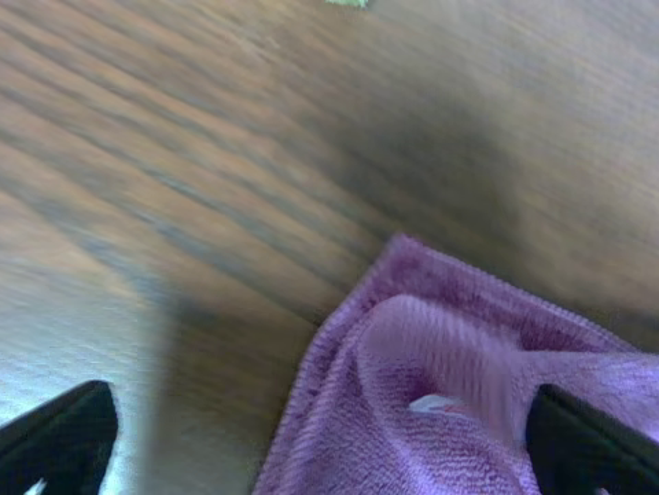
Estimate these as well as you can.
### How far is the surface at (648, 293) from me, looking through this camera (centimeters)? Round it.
Maybe 18 centimeters.

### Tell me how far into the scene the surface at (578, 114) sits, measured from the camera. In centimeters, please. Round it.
I'd say 19 centimeters.

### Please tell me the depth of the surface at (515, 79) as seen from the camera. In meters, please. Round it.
I'd say 0.19 meters.

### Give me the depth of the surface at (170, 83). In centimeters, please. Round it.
Around 15 centimeters.

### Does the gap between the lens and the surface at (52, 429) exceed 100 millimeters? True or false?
False

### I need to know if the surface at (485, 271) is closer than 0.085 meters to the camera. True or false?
False

